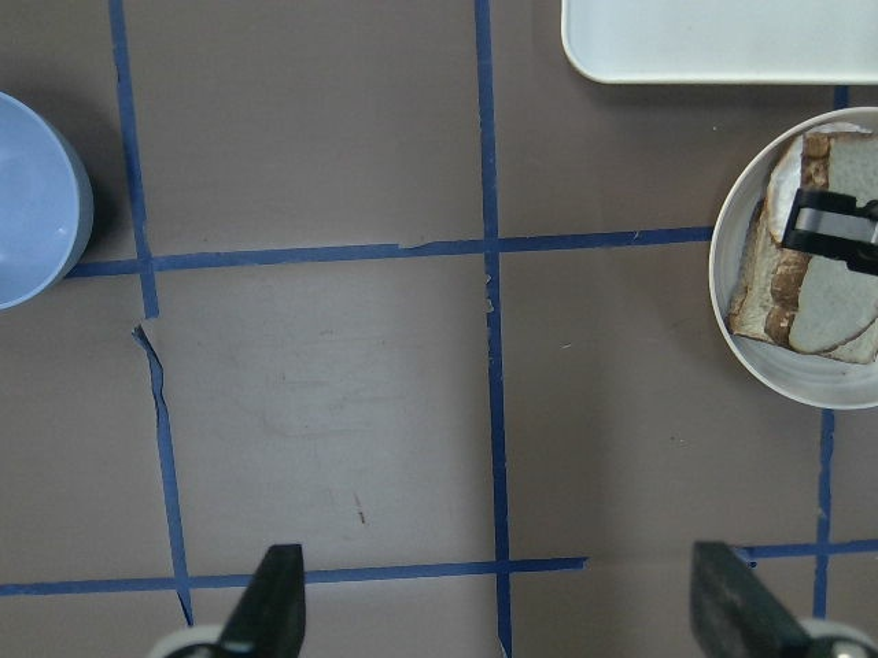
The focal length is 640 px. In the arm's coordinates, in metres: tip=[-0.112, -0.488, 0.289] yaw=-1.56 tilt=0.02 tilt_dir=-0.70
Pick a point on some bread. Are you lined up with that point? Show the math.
Bread: pixel (800, 302)
Spot straight below the gripper: (458, 371)
Offset right in the picture ≈ 0.215 m
Offset up in the picture ≈ 0.048 m
Picture right, in the arm's axes = (cos(yaw), sin(yaw)) = (cos(-1.56), sin(-1.56)) = (0.011, -1.000)
Picture up, in the arm's axes = (-sin(yaw), cos(yaw)) = (1.000, 0.011)
Move = offset right * picture right + offset up * picture up = 0.215 * (0.011, -1.000) + 0.048 * (1.000, 0.011) = (0.050, -0.214) m
Goal = tip + move = (-0.112, -0.488) + (0.050, -0.214) = (-0.062, -0.702) m
Distance to move = sqrt(0.050^2 + (-0.214)^2) = 0.220 m
Lined up (within 0.02 m)? 0.220 >= 0.02, so no
